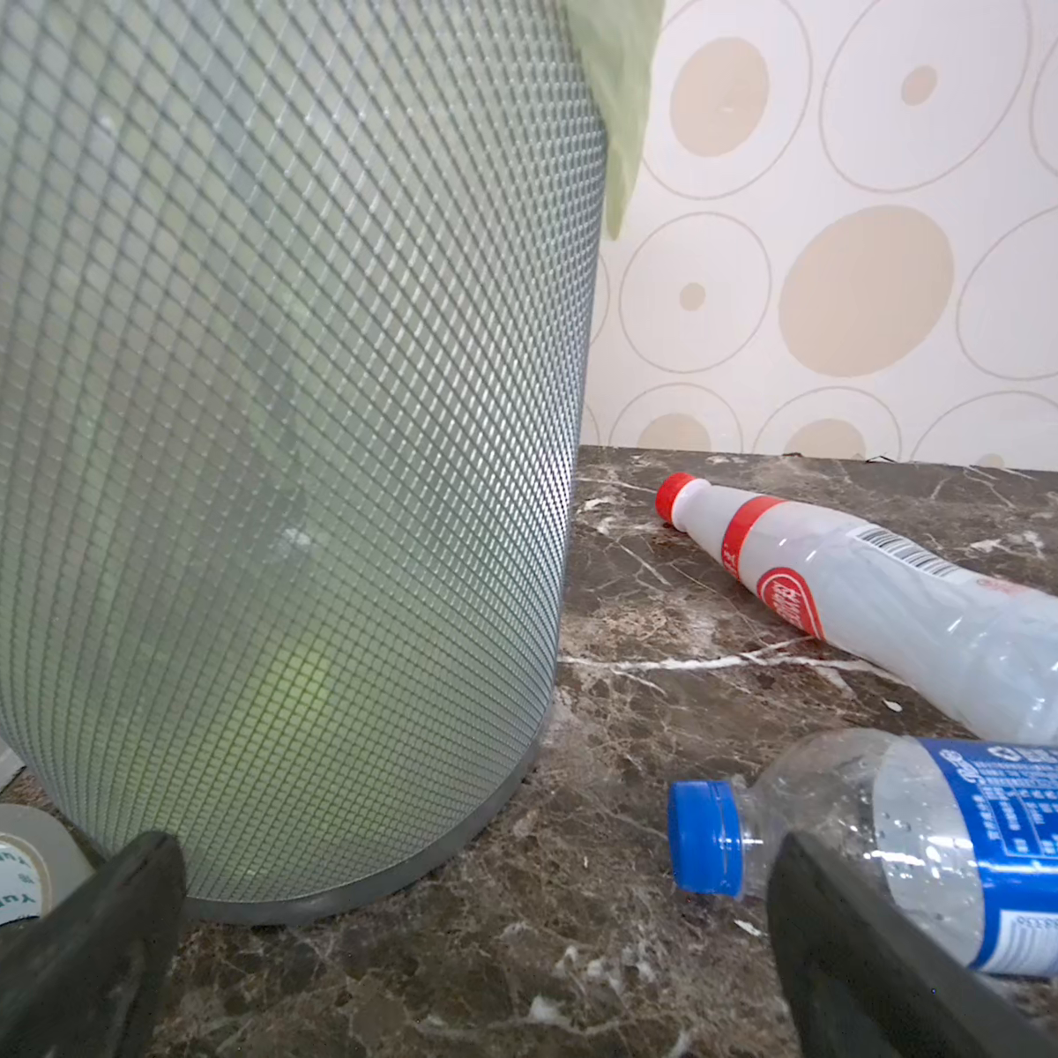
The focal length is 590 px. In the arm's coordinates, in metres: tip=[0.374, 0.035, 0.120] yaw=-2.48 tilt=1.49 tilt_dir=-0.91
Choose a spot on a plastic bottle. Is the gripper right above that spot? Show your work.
Plastic bottle: at (1020, 663)
Spot straight below the gripper: below the picture
Offset right in the picture ≈ 0.187 m
Offset up in the picture ≈ 0.094 m
Picture right, in the arm's axes = (cos(yaw), sin(yaw)) = (cos(-2.48), sin(-2.48)) = (-0.789, -0.614)
Picture up, in the arm's axes = (-sin(yaw), cos(yaw)) = (0.614, -0.789)
Move = offset right * picture right + offset up * picture up = 0.187 * (-0.789, -0.614) + 0.094 * (0.614, -0.789) = (-0.090, -0.189) m
Target = tip + move = (0.374, 0.035) + (-0.090, -0.189) = (0.284, -0.154) m
Length of the move = sqrt((-0.090)^2 + (-0.189)^2) = 0.209 m
Lined up (within 0.02 m)? 0.209 >= 0.02, so no
